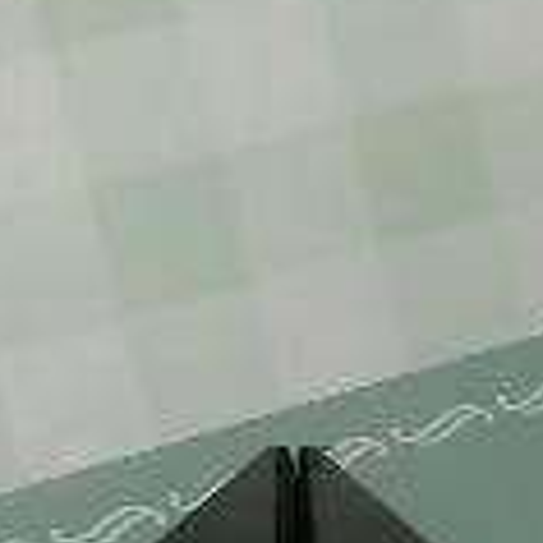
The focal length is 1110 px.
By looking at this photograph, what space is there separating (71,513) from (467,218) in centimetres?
14.7

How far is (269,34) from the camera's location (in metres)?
0.325

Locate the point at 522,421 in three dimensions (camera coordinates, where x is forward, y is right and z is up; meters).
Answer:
(0.340, 0.078, -0.047)

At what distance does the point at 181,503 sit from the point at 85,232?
8.4 cm

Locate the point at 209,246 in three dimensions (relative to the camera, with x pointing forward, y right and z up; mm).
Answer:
(325, -18, 7)

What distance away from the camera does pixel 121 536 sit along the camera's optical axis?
32.3 cm

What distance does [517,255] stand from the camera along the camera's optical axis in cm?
33.8

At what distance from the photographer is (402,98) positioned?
0.332m

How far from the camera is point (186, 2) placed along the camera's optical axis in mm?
322

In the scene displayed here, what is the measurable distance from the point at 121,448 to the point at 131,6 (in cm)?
12.7

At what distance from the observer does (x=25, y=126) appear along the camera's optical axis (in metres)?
0.316

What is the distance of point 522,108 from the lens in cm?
33.7

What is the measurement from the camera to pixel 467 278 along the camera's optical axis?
0.336 meters

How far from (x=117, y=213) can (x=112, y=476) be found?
76 mm

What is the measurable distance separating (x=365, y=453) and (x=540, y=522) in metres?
0.061

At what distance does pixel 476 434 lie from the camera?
1.109 feet

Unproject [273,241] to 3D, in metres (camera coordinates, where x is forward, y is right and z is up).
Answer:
(0.328, 0.001, 0.009)

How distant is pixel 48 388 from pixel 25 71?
0.090 m
